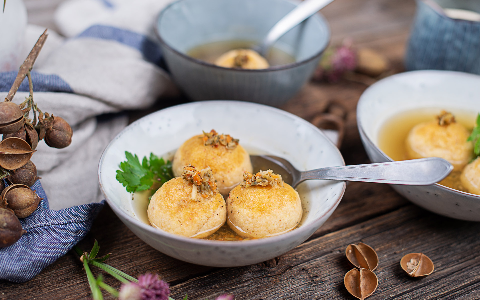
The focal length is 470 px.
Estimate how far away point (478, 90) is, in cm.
42.6
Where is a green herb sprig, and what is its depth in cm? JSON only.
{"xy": [143, 172], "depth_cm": 33.9}
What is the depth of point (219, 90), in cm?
41.4
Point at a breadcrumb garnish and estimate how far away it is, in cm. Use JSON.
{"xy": [262, 179], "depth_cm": 31.5}
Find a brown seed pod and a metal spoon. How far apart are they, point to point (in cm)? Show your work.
Brown seed pod: at (26, 135), depth ≈ 29.0 cm
Metal spoon: at (361, 172), depth ≈ 30.5 cm
Difference across the image ≈ 21.2 cm
Depth difference = 30.5 − 29.0 = 1.5 cm
Straight-line distance = √(difference across the image² + depth difference²) = √(21.2² + 1.5²) = 21.3 cm
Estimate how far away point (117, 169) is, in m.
0.323
